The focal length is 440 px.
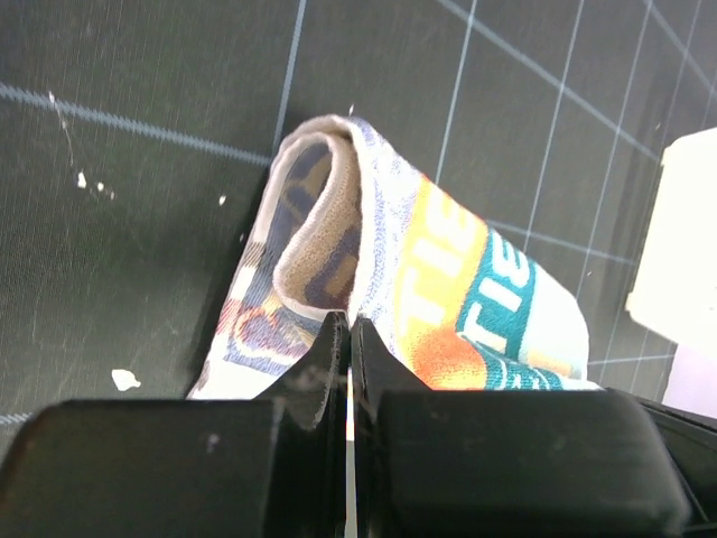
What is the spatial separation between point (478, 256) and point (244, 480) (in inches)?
9.33

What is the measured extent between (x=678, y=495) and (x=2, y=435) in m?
0.194

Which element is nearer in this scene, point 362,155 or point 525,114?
point 362,155

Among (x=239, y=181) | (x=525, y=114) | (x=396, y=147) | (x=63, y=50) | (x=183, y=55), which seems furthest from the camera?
(x=525, y=114)

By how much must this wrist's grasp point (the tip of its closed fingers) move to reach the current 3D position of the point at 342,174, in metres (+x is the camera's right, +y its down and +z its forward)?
(-0.003, -0.056, 0.023)

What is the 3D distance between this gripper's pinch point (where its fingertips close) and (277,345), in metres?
0.061

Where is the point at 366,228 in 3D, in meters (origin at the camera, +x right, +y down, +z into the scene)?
(0.003, -0.016, 0.163)

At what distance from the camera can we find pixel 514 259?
278mm

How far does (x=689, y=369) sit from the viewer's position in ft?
2.208

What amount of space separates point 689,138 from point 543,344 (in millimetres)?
306

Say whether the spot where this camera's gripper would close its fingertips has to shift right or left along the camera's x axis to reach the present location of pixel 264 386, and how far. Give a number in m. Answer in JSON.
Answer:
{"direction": "left", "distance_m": 0.040}

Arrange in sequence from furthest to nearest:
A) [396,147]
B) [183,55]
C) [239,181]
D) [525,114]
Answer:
[525,114] → [396,147] → [239,181] → [183,55]

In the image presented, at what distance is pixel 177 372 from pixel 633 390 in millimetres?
564

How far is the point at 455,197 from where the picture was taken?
26.9 cm

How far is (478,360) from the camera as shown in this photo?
0.229 metres

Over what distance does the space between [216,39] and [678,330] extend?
0.474 metres

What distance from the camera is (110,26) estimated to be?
0.146m

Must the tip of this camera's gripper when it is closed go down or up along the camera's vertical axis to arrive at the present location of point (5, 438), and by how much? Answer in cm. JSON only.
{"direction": "down", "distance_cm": 4.0}

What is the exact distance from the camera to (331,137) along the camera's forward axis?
0.177m

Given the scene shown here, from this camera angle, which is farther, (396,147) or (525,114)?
(525,114)

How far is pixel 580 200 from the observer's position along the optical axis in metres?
0.366

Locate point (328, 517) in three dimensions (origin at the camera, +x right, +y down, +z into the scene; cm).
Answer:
(-0.5, 4.0, 7.1)

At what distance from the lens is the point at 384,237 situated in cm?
16.8

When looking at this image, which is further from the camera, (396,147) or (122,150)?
(396,147)

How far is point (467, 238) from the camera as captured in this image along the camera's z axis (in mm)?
247

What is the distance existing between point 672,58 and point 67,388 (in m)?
0.550

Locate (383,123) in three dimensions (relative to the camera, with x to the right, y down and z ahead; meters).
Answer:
(0.012, -0.075, 0.225)
